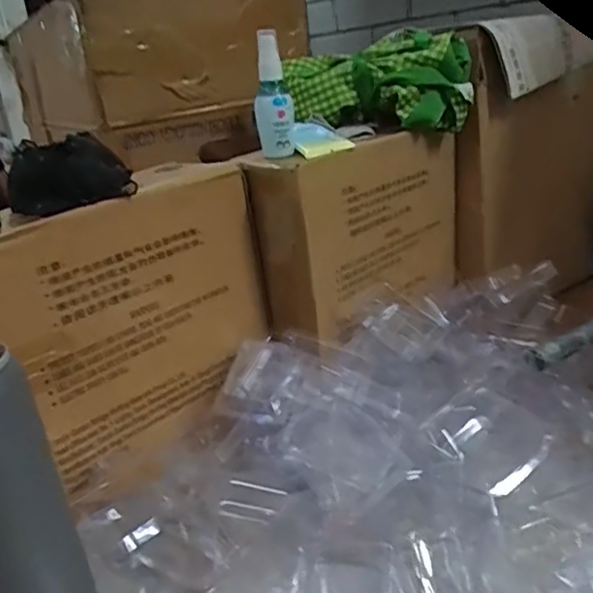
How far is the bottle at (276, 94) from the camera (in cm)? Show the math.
Edge pixels: (274, 30), (273, 158)
Actual size ≈ 12.8 cm
Size in pixels = √((274 − 273)² + (158 − 30)²) = 128 px
Focal length ≈ 600 px
Distance from the camera = focal length × actual size / size in pixels = 600 × 12.8 / 128 = 60.0 cm
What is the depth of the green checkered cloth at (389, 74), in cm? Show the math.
Edge pixels: (283, 75), (471, 82)
Actual size ≈ 21.8 cm
Size in pixels = √((471 − 283)² + (82 − 75)²) = 188 px
Distance from the camera = focal length × actual size / size in pixels = 600 × 21.8 / 188 = 69.6 cm
